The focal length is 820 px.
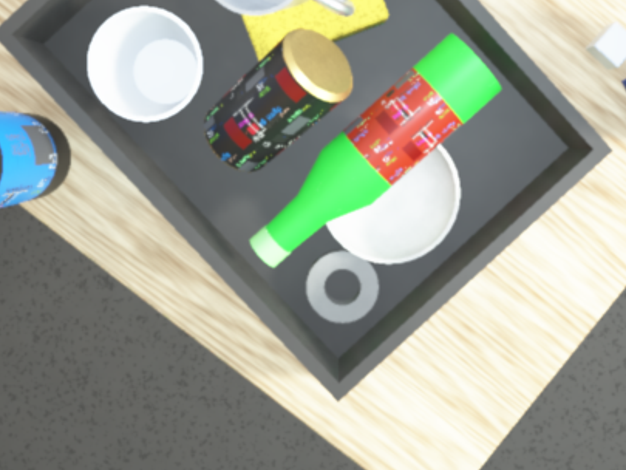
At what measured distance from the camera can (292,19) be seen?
674 millimetres

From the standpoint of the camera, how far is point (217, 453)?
1433mm

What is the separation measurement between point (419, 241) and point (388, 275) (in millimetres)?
47

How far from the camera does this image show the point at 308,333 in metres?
0.722

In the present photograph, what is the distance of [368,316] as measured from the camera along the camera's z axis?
741 mm

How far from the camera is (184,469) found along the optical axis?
1.438 metres

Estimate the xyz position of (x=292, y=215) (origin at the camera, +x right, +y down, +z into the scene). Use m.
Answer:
(-0.016, -0.016, 0.659)

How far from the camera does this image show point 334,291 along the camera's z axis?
73.9cm

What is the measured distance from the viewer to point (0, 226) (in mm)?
1393

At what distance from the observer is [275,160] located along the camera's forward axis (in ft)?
2.380

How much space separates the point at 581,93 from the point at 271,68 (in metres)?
0.290

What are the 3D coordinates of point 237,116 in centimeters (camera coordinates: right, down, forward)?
(-5.9, -9.3, 64.4)

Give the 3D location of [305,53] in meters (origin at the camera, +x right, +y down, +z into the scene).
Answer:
(-0.006, -0.136, 0.608)

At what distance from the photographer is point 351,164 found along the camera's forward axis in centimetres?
63.3
